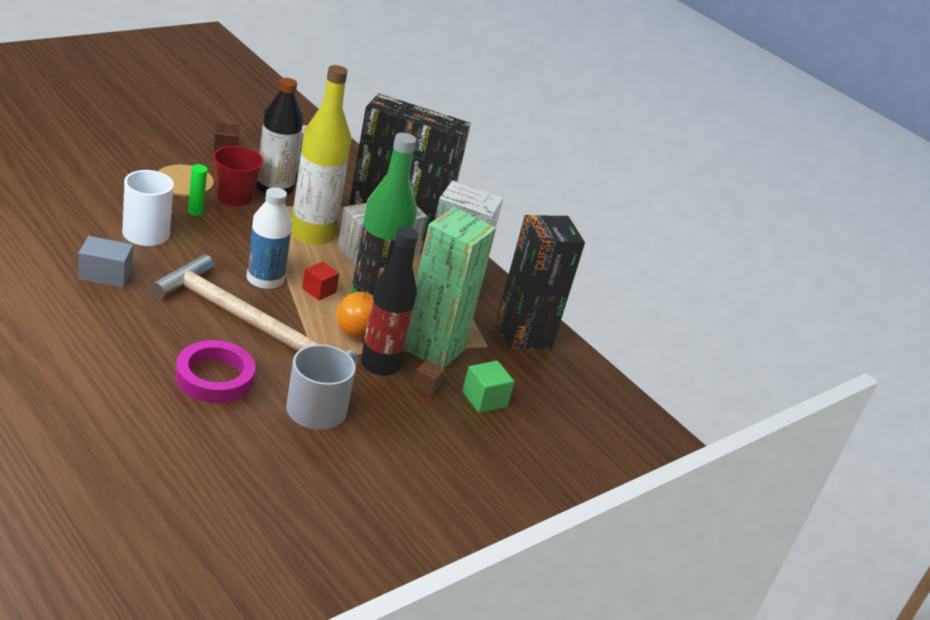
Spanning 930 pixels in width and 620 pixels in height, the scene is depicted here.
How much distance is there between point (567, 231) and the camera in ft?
5.841

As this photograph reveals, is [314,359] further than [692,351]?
No

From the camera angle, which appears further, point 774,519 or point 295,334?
point 295,334

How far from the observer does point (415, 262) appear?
2.002 metres

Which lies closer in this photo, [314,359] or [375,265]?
[314,359]

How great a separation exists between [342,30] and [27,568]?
3494 millimetres

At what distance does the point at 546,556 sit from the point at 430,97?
3.217 meters

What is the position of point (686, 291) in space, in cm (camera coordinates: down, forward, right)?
(-5.5, 355.1, 65.8)

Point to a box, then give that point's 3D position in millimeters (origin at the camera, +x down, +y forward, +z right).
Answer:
[448, 286], at (-34, 1706, -23)

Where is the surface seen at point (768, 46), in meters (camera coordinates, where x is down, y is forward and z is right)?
(-1.173, 5.305, 1.347)

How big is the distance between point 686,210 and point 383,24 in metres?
1.508

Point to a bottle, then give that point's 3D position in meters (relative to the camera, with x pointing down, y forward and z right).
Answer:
(322, 166), at (-0.228, 1.897, -0.226)

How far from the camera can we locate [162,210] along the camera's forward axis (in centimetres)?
186.0

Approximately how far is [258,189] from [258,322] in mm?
407

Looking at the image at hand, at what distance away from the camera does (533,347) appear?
187.0cm

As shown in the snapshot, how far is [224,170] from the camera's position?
197.9 centimetres

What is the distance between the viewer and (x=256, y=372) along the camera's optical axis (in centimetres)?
169.4

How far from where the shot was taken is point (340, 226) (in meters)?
2.045

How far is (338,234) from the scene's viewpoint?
2.022 m
